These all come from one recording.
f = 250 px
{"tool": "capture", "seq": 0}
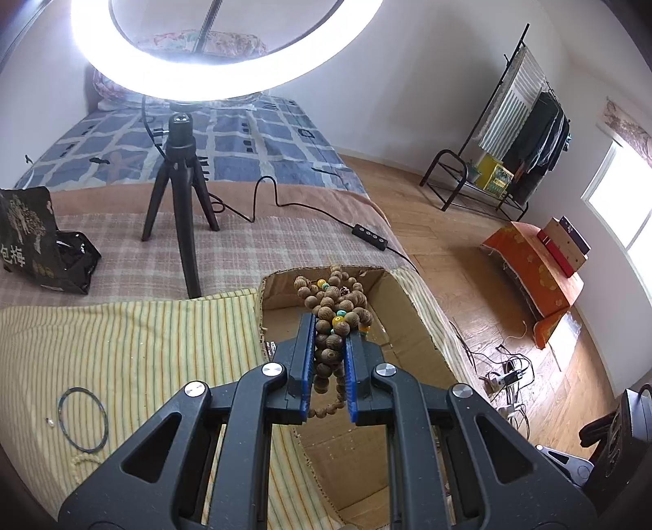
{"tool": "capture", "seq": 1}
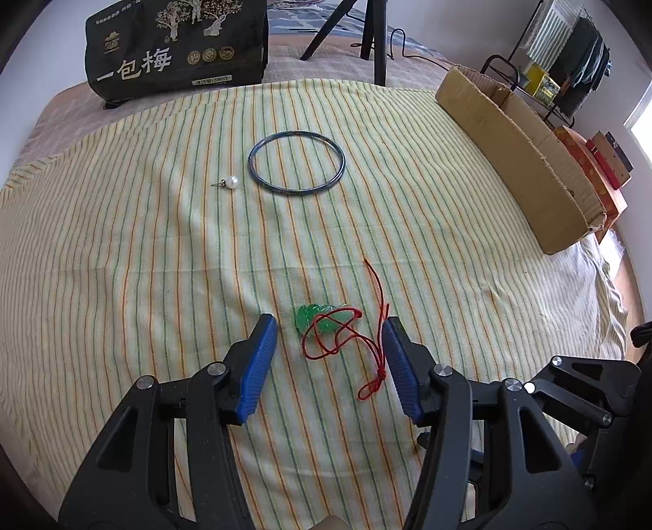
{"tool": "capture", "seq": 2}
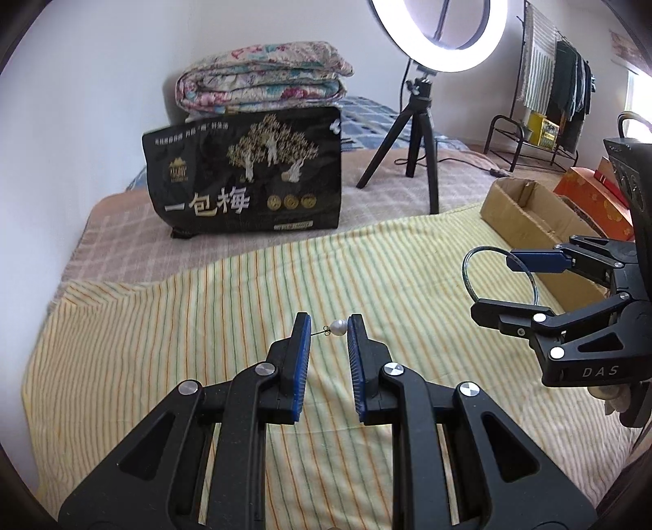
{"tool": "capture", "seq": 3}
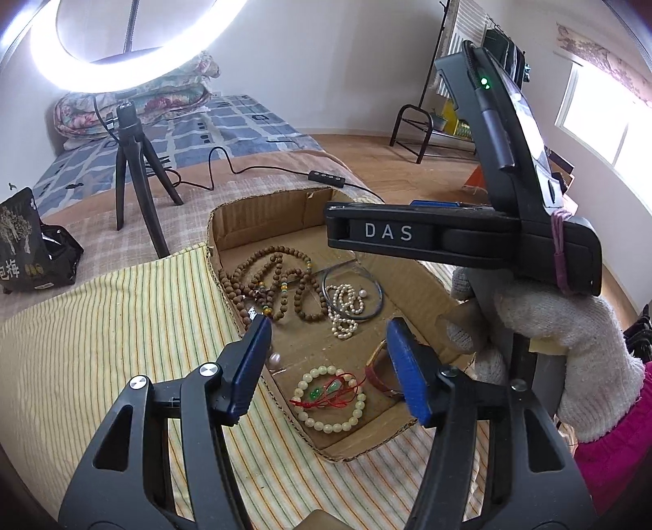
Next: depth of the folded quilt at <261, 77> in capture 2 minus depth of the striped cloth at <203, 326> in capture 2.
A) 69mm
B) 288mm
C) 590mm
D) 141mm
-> C)
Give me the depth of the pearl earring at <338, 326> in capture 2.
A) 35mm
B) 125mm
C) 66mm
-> B)
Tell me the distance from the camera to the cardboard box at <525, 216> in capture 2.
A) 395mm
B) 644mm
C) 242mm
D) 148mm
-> C)
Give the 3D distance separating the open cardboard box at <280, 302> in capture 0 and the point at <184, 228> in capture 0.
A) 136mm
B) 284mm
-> A)
